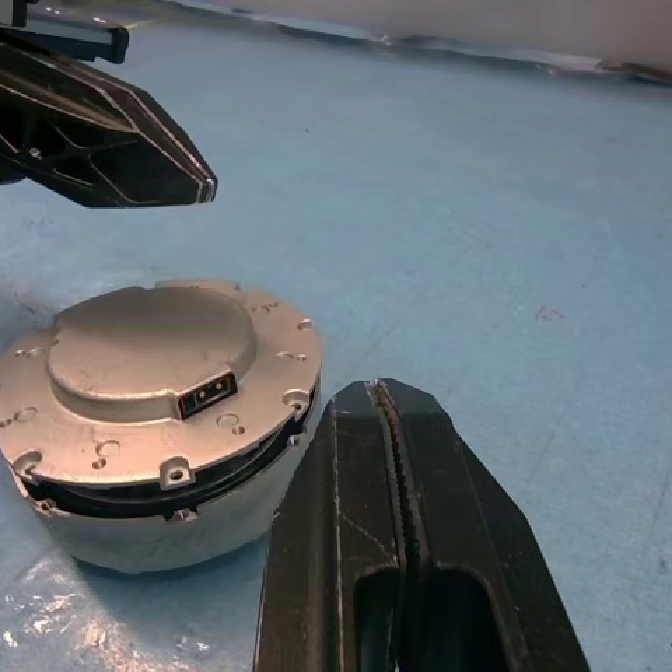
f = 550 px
The breadth of the motor housing is about 3.1 inches.
Measured from the camera, the motor housing is 4.9 inches away.
The lid sits 5.7 inches from the camera.
